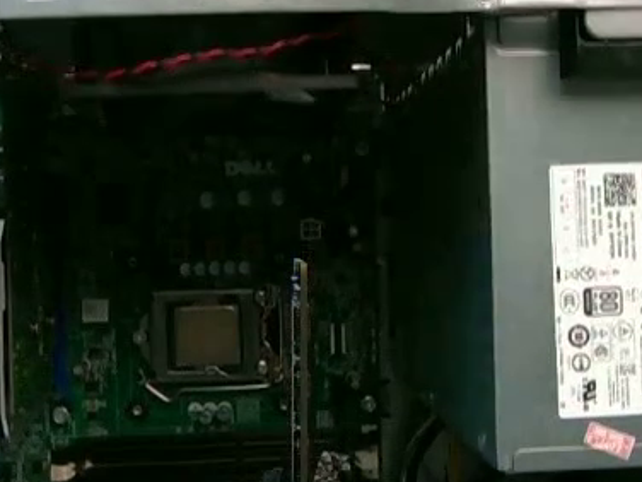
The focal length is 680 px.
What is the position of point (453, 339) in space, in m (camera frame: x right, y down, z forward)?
(0.048, 0.036, 0.257)

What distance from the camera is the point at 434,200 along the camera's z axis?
27.5 centimetres

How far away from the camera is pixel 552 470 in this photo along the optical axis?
215 mm

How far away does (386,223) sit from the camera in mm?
355

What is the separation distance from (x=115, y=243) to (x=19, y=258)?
6.8cm

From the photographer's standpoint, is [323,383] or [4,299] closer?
[4,299]

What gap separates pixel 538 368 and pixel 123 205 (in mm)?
215

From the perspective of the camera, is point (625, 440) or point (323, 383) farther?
point (323, 383)

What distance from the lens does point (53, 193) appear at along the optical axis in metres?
0.323

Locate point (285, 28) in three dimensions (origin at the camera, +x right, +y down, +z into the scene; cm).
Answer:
(-1.1, -6.3, 20.0)

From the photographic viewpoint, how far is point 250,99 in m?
0.247

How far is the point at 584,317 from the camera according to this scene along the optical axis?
21.6 centimetres

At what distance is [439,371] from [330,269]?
95 mm

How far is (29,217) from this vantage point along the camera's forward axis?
0.287 meters

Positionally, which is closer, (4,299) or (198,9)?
(198,9)

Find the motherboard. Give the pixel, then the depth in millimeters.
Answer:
(210, 329), 338 millimeters

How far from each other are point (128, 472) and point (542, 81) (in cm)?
26.1

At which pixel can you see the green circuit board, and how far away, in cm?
[125, 412], 33.7 cm

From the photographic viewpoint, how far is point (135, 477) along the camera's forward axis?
33.2 cm
